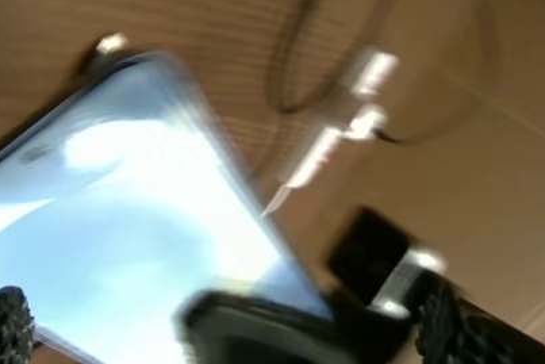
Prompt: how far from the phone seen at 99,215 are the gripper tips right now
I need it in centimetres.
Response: 4.6 cm

